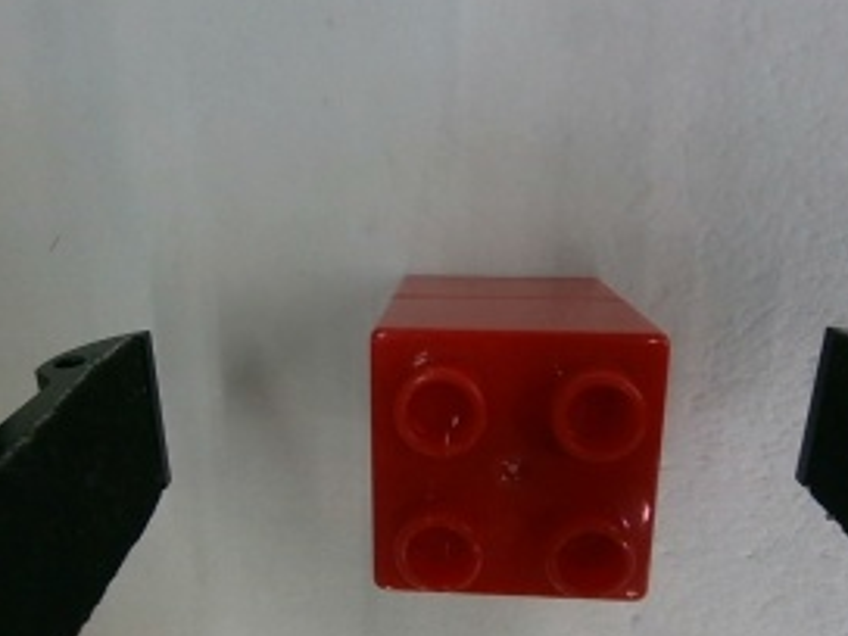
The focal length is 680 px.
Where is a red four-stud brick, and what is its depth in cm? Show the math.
Position in the image: (515, 434)
Opposite edges: (372, 439), (659, 439)
Span in pixels = 659 - 372 = 287 px
Real span ≈ 2.9 cm
Depth = focal length × real span / span in pixels = 680 × 2.9 / 287 = 6.9 cm
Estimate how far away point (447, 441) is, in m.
0.069
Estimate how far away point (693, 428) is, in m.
0.116
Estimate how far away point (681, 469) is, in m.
0.118
